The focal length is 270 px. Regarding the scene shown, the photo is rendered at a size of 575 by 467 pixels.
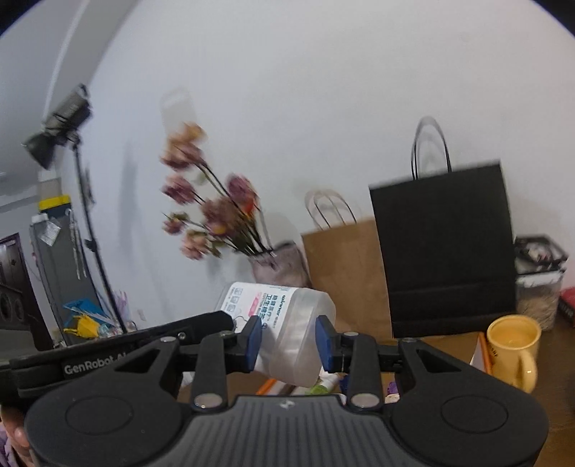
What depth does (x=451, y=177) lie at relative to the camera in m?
0.37

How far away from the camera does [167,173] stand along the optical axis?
94.9 cm

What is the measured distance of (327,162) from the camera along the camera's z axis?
0.59m

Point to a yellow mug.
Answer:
(514,345)

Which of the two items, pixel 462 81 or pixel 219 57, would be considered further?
pixel 219 57

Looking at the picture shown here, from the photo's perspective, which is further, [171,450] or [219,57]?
[219,57]

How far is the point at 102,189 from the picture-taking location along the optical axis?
1431 millimetres

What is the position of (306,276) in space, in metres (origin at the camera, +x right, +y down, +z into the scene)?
(0.045, 0.043, 0.667)

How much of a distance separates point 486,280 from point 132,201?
4.750ft

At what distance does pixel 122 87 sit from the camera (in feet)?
3.32

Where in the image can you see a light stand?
(83, 201)

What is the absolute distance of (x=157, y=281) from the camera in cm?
125.4

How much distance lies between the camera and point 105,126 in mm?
1222

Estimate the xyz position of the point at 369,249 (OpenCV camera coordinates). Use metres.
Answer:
(0.166, -0.021, 0.533)

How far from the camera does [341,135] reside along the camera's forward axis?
0.55 meters

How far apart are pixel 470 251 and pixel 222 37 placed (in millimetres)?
902

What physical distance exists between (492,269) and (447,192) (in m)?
0.15

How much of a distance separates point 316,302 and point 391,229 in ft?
1.19

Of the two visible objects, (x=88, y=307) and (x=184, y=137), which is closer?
(x=184, y=137)
